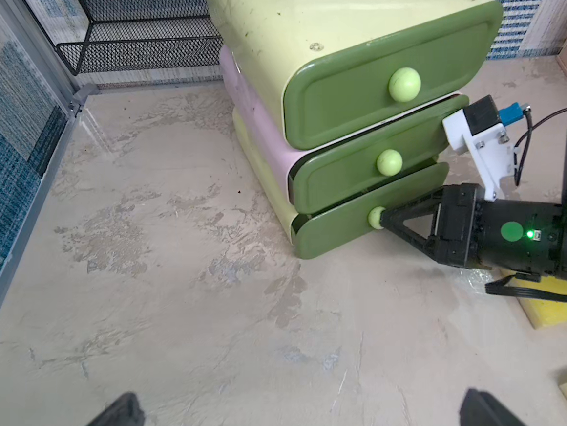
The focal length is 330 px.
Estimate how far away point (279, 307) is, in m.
0.36
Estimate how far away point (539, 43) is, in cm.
60.4
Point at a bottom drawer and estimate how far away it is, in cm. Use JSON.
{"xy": [336, 235], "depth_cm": 37.5}
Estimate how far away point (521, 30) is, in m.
0.59
